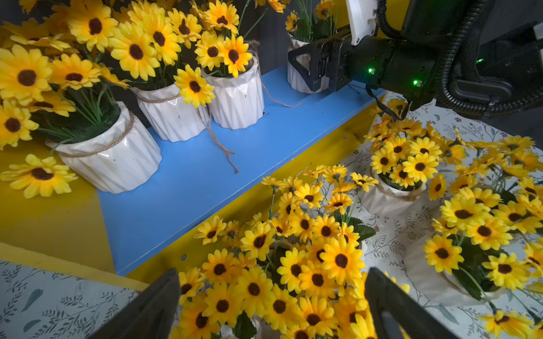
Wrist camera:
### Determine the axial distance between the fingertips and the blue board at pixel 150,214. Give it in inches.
4.9 inches

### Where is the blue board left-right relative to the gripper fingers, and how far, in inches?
5.9 inches left

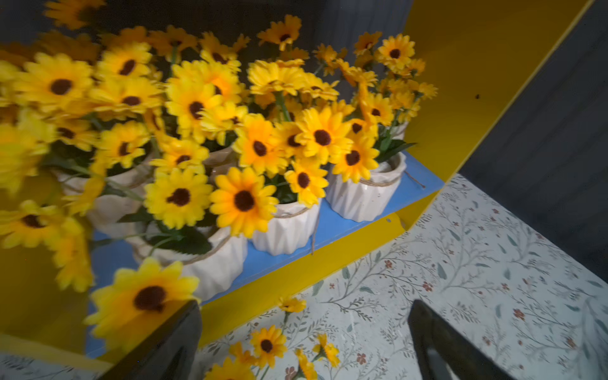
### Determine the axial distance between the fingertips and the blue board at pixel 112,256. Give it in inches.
4.1 inches

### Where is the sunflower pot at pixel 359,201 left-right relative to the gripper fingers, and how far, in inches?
2.7 inches right

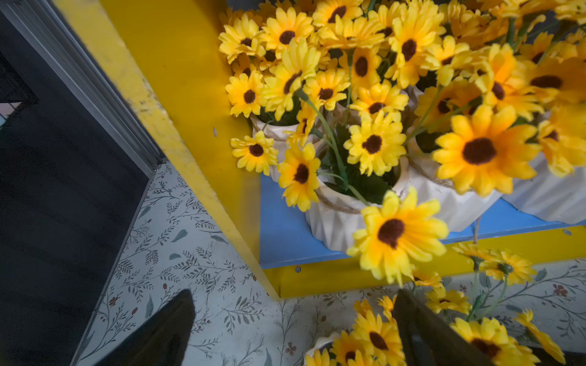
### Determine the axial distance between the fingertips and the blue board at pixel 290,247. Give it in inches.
4.0 inches

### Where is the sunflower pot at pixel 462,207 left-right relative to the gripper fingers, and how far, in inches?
5.5 inches right

